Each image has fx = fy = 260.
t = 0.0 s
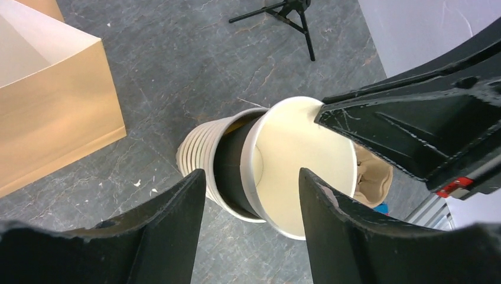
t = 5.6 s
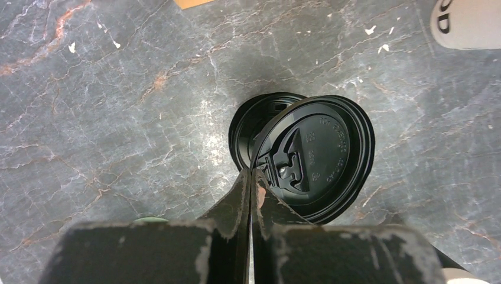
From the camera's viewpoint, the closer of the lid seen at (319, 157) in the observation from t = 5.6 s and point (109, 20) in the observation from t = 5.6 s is the lid seen at (319, 157) in the observation from t = 5.6 s.
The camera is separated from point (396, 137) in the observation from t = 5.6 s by 296 mm.
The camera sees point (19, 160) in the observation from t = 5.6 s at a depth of 296 mm.
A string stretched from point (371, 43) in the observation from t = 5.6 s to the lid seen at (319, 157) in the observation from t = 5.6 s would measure 170 mm.
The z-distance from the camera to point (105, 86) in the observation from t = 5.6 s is 278 mm.
